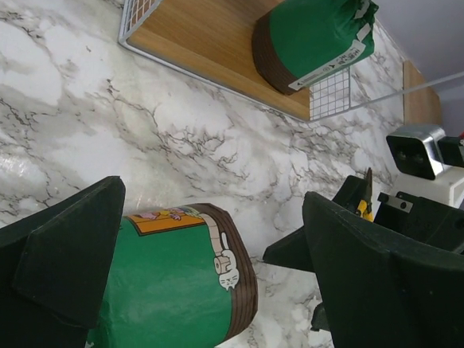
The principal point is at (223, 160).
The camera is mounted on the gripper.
Using camera axes x forward, y right, z up, what displacement in inches would take the gripper's fingertips to the green roll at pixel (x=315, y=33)?
(7.9, 4.4, 6.4)

